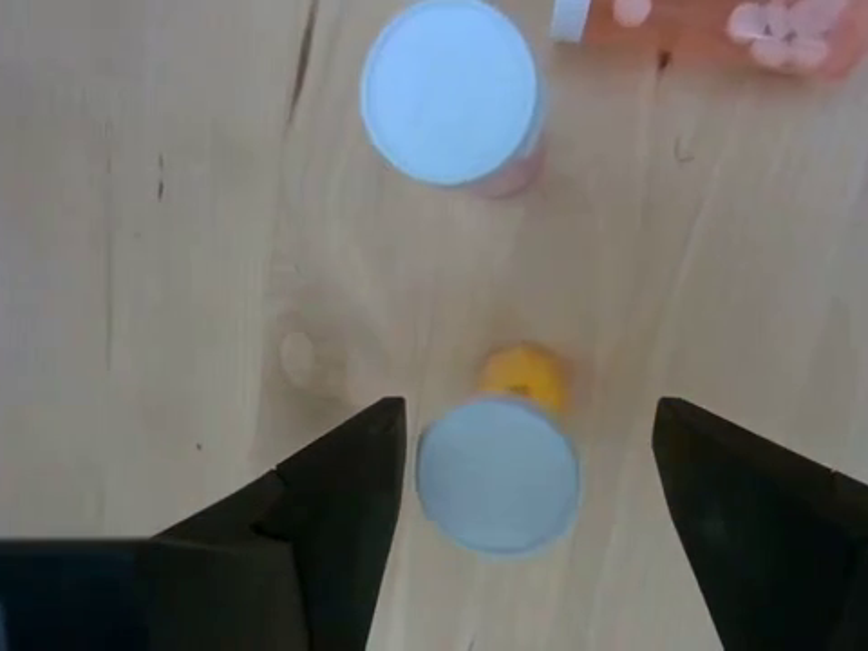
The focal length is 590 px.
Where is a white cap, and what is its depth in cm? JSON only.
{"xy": [496, 474], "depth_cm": 12.3}
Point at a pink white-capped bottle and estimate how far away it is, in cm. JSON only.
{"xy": [451, 91], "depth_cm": 8.6}
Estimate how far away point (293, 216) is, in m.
0.178
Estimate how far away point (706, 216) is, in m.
0.175
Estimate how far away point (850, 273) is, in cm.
17.6
